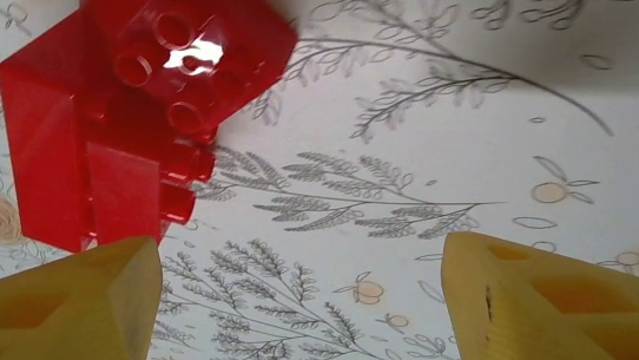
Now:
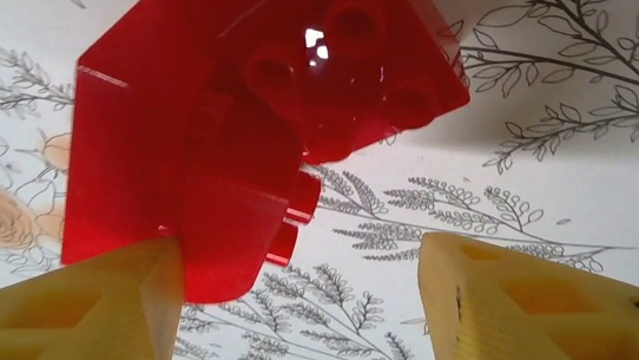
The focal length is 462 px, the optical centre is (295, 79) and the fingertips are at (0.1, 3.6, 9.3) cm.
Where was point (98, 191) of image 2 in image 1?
[31, 172]
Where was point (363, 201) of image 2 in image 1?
[268, 177]
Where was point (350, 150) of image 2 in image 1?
[210, 122]
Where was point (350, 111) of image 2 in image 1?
[198, 91]
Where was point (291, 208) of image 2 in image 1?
[174, 173]
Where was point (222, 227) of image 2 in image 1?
[120, 191]
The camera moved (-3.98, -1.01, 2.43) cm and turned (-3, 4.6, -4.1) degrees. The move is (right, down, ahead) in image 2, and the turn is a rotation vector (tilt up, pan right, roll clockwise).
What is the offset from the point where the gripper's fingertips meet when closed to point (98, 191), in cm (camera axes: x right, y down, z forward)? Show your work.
Same point in image 1: (31, 172)
Lens distortion: small
Corrected for the turn = (31, 172) rotated by (3, -4.6, 4.1) degrees = (-24, 130)
Parallax in x = -24 - 98 = -122 px
Pixels from centre = -24 - 295 = -319 px
Depth = (focal length · move right - pixels from centre · move ahead) / parallax = (462 · (-3.98) - (-319) · 2.43) / (-122) = (-1838.76 - (-775.17)) / (-122) = -1063.59 / (-122) = 8.7 cm
Right of the camera = (x - centre x) · depth / focal length = (98 - 295) · 8.7 / 462 = -3.7 cm
Down from the camera = (y - centre y) · depth / focal length = (191 - 79) · 8.7 / 462 = 2.1 cm
Offset = (right, down, depth) - fingertips = (-3.7, 2.1, 8.7) - (0.1, 3.6, 9.3) = (-3.8, -1.5, -0.6) cm
Between the fingers? maybe
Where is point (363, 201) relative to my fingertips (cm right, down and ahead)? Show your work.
Same point in image 1: (268, 177)
Lens distortion: small
Corrected for the turn = (268, 177) rotated by (3, -4.6, 4.1) degrees = (225, 149)
Parallax in x = 225 - 363 = -138 px
Pixels from centre = 225 - 295 = -70 px
Depth = (focal length · move right - pixels from centre · move ahead) / parallax = (462 · (-3.98) - (-70) · 2.43) / (-138) = (-1838.76 - (-170.1)) / (-138) = -1668.66 / (-138) = 12.1 cm
Right of the camera = (x - centre x) · depth / focal length = (363 - 295) · 12.1 / 462 = 1.8 cm
Down from the camera = (y - centre y) · depth / focal length = (201 - 79) · 12.1 / 462 = 3.2 cm
Offset = (right, down, depth) - fingertips = (1.8, 3.2, 12.1) - (0.1, 3.6, 9.3) = (1.7, -0.4, 2.8) cm
Between the fingers? no
